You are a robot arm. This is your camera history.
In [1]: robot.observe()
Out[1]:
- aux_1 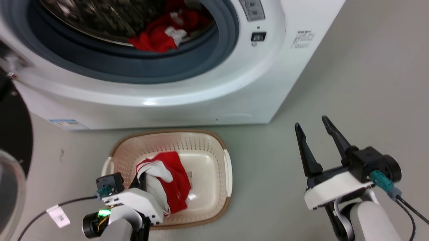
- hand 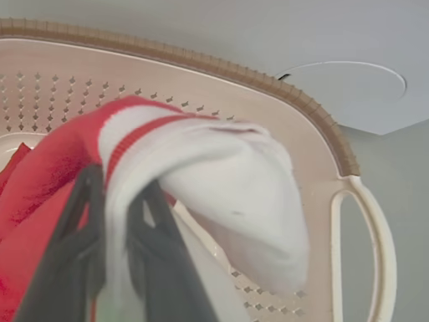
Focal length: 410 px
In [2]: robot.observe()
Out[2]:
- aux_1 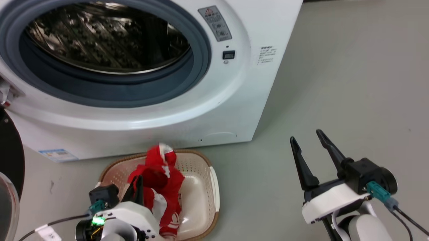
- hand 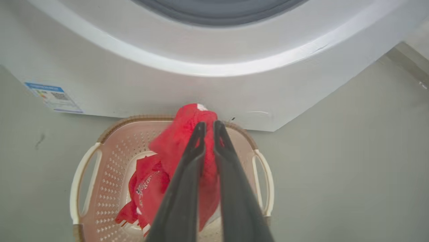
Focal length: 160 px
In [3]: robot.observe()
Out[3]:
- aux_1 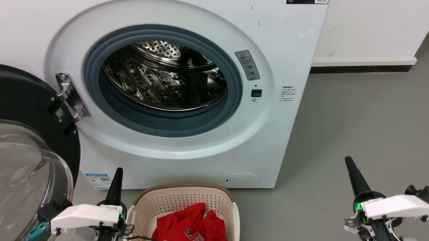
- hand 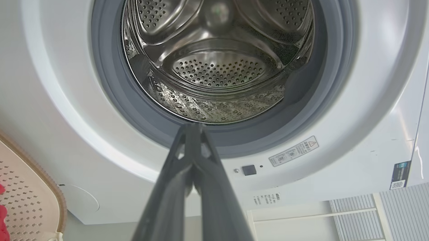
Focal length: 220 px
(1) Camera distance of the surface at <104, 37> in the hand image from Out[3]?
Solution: 29.1 centimeters or so.
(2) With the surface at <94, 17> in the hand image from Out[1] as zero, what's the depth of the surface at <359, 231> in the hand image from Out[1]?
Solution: 16.9 centimeters more distance.
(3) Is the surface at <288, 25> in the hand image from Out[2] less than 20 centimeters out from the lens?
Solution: no
